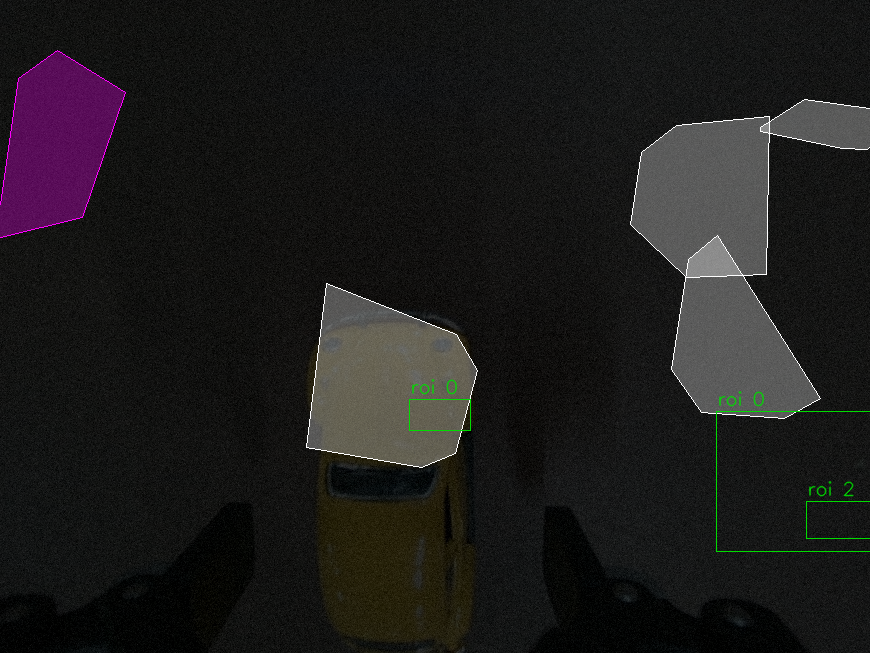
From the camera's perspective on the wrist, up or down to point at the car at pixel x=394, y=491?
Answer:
Up
